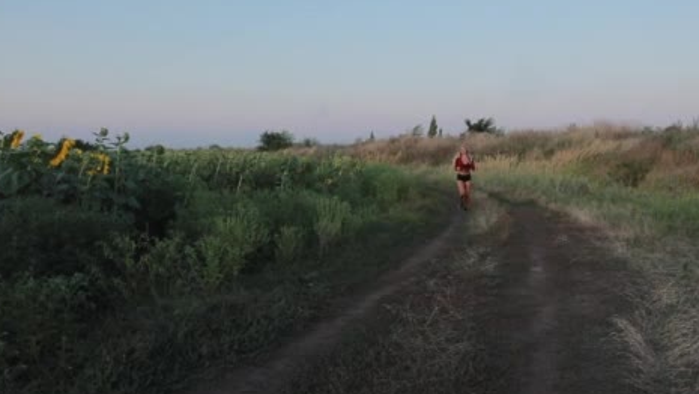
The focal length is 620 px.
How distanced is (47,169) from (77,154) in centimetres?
127

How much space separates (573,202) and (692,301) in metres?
9.08

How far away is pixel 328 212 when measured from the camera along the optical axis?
9.53m

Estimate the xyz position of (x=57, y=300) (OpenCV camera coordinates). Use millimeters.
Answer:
(-2269, 803, 4990)

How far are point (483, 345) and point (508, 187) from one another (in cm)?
1523

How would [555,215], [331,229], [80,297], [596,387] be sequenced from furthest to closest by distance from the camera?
[555,215] > [331,229] > [80,297] > [596,387]

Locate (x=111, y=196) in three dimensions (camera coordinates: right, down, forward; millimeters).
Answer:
(-2775, -10, 7442)

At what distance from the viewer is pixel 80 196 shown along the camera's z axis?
734cm

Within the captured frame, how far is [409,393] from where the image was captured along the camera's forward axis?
4.01 metres

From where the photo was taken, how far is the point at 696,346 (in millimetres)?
4360

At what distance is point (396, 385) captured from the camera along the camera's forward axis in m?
4.12

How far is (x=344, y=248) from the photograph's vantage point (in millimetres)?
8717

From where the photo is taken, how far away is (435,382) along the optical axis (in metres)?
4.16

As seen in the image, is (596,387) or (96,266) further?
(96,266)

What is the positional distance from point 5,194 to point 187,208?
214cm

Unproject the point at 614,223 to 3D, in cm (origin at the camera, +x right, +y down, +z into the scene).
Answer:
(467, 47, 1065)

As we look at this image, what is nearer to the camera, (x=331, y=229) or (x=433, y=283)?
(x=433, y=283)

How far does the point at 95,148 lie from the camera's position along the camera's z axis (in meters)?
8.33

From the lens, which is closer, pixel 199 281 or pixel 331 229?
pixel 199 281

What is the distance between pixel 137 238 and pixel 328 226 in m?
2.61

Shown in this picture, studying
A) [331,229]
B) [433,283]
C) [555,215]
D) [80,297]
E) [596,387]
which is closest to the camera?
[596,387]

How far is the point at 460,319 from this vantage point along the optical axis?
5.61 metres

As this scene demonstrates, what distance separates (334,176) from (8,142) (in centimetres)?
802
